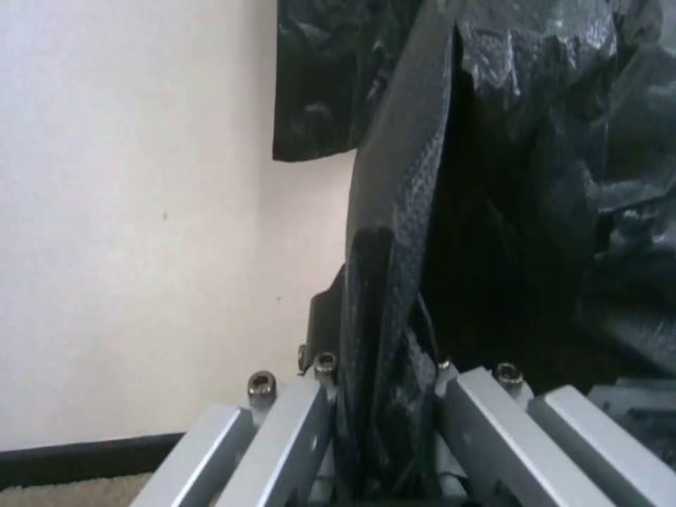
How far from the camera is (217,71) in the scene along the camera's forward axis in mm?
354

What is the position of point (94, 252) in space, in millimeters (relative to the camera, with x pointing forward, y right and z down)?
(405, -293, -3)

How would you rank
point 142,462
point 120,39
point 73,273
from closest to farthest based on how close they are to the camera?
point 120,39
point 73,273
point 142,462

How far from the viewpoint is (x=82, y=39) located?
32.3 cm

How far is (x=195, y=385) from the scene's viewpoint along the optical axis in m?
0.50

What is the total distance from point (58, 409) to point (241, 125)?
0.40 metres

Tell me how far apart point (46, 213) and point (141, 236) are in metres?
0.10

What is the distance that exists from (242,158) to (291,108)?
12.0 centimetres

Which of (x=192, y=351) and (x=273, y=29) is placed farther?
(x=192, y=351)

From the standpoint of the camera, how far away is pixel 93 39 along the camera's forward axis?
324 mm

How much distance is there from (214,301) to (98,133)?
19.6 cm

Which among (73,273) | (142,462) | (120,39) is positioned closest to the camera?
(120,39)

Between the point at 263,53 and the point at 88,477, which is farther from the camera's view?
the point at 88,477

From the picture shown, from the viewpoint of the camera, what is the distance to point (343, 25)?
301 millimetres

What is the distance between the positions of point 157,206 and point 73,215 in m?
0.09

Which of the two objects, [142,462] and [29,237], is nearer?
[29,237]

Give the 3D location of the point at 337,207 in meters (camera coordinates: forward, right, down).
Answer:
(0.439, -0.002, -0.047)

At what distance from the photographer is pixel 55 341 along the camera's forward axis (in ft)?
1.44

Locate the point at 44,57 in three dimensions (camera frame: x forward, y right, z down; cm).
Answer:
(32.2, -28.2, -14.2)

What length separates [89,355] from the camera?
1.492ft

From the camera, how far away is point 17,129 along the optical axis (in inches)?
13.47

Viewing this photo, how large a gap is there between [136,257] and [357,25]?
327mm

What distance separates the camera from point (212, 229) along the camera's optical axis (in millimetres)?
421
